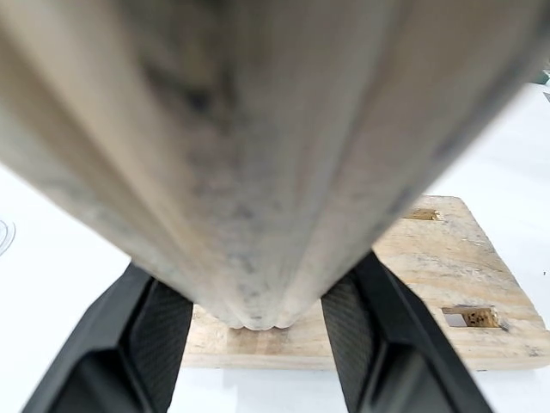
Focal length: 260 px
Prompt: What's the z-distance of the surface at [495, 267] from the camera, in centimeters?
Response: Approximately 13.9 cm.

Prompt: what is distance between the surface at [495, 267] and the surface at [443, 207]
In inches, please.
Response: About 1.7 in.

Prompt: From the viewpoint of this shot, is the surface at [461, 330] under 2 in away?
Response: nope

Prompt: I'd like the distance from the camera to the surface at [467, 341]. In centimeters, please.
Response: Close to 11.5 cm.

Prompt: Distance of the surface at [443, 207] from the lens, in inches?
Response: Around 6.4 in.

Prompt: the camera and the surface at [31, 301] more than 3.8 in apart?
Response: yep

